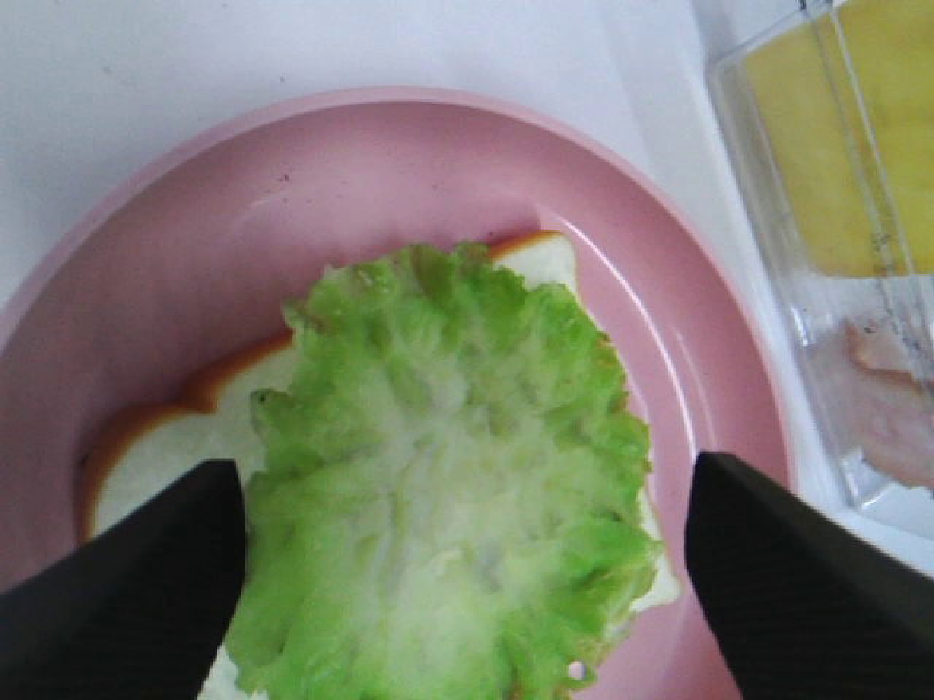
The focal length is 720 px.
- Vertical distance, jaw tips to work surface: 0.070 m
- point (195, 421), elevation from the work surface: 0.023 m
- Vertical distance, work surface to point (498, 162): 0.021 m
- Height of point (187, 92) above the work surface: 0.000 m
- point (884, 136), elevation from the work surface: 0.056 m
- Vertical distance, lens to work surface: 0.178 m
